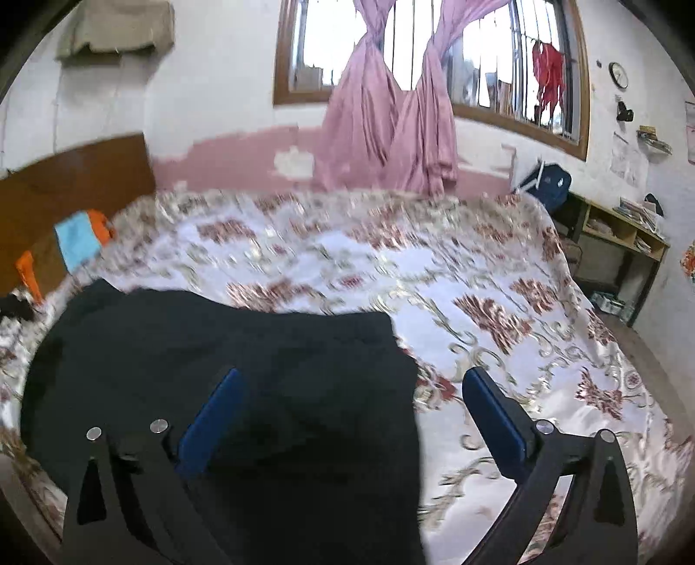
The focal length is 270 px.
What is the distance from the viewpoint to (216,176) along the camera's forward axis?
122.8 centimetres

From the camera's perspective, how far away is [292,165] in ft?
3.94

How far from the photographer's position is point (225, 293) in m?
0.50

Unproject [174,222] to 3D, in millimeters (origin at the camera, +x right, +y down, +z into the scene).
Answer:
(-807, -317, 979)

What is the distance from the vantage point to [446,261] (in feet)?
1.95

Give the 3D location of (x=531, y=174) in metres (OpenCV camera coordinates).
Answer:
(0.951, -0.622, 1.053)

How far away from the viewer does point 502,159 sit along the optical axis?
3.504 ft

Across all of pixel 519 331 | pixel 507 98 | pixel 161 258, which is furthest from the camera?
pixel 507 98

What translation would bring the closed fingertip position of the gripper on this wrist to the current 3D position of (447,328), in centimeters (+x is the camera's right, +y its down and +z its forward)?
(15.3, 2.2, 27.3)

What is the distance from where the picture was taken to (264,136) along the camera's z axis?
111.7 centimetres

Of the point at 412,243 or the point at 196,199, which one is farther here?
the point at 196,199

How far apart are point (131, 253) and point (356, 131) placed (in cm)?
107.6

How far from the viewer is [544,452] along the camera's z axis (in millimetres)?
51

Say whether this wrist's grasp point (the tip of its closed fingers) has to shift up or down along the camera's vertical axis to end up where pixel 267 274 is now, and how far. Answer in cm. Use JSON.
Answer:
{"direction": "up", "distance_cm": 7.9}

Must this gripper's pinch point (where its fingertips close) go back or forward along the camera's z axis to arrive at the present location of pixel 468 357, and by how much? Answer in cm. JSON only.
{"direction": "forward", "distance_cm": 23.4}

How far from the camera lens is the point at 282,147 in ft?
3.77

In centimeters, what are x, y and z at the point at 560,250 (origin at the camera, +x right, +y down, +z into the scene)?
(68.4, -13.5, 65.1)

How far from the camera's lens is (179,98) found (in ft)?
3.09

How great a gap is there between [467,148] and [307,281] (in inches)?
42.78

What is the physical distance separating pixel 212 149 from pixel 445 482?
1599 mm

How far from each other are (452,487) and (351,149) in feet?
4.07

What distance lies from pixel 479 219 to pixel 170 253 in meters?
1.15

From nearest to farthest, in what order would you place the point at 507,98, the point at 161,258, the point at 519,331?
1. the point at 519,331
2. the point at 161,258
3. the point at 507,98

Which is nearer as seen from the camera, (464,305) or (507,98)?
(464,305)

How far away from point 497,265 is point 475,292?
11.14 inches

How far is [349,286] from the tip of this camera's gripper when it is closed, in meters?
0.35

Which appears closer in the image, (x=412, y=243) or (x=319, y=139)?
(x=412, y=243)
